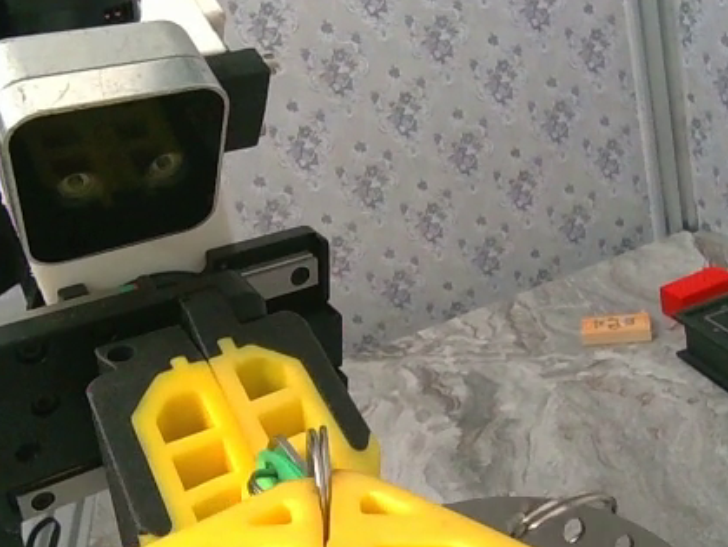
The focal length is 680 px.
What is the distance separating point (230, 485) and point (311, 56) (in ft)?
2.054

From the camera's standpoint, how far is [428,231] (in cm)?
79.5

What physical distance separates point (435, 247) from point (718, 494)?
1.346 ft

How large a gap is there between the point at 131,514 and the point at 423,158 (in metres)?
0.672

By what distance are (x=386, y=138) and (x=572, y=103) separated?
0.225 m

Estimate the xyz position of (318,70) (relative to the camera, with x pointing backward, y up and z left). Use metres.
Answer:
(-0.703, 0.213, 0.048)

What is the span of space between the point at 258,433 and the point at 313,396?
15 millimetres

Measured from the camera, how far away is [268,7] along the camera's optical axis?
670 mm

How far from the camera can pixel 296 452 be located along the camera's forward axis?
0.411 feet

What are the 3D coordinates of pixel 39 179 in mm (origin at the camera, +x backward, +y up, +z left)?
(-121, 17, 60)

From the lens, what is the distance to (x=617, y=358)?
62.5cm

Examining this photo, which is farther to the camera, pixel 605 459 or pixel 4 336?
pixel 605 459

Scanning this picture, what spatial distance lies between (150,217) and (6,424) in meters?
0.059

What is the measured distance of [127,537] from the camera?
134 millimetres

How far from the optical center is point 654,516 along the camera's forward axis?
46.1cm

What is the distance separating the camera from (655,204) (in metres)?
0.858

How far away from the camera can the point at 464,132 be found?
76.9 cm

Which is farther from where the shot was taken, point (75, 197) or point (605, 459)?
point (605, 459)

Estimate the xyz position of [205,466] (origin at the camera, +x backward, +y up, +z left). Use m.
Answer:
(-0.136, -0.039, 0.032)

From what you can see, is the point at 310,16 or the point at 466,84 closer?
the point at 310,16

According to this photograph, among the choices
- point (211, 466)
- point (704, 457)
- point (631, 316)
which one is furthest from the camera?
point (631, 316)

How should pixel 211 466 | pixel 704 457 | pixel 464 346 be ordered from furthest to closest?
pixel 464 346
pixel 704 457
pixel 211 466

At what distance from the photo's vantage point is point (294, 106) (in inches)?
27.84
